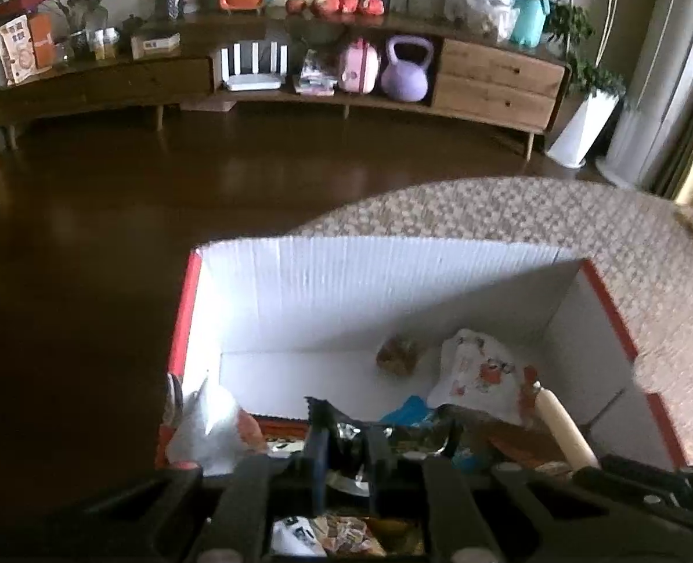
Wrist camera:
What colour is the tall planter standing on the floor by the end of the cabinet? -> White
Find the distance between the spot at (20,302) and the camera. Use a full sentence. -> The distance from the camera to the spot at (20,302) is 99 centimetres.
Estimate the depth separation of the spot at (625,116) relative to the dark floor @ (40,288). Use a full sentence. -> Depth-wise, the spot at (625,116) exceeds the dark floor @ (40,288) by 51 centimetres.
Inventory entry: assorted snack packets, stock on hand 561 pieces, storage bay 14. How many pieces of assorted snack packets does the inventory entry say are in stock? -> The entry lists 561 pieces in stock.
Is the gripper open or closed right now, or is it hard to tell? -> It's hard to tell
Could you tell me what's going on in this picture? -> A black gripper reaches over an open white cardboard box with red edges holding assorted packets, with a patterned round surface beside it and a long wooden cabinet in the background.
